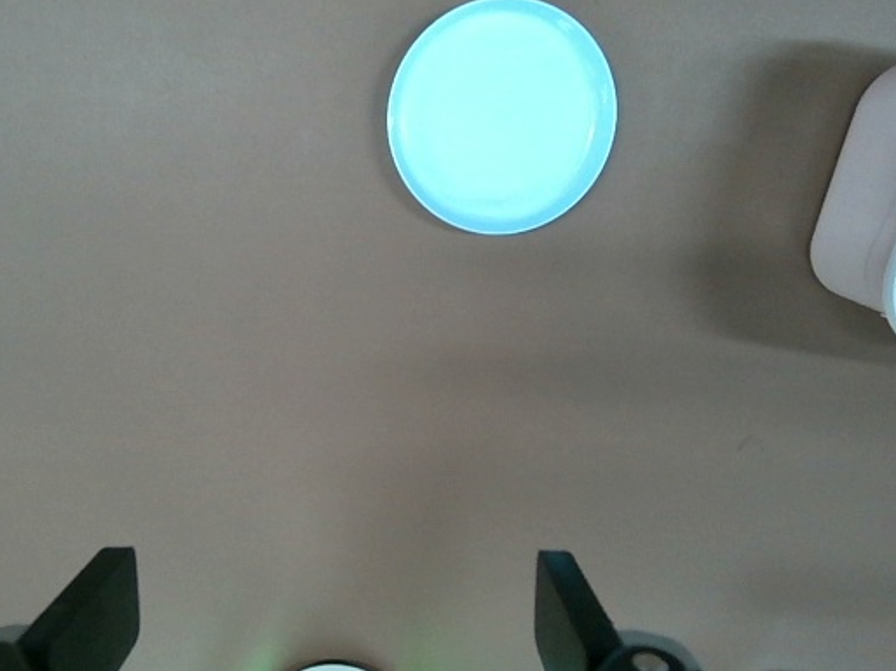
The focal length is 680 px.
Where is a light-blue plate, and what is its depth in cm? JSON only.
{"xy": [502, 98], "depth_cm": 55.4}
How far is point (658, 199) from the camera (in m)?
0.580
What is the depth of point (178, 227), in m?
0.587
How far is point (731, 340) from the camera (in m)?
0.613
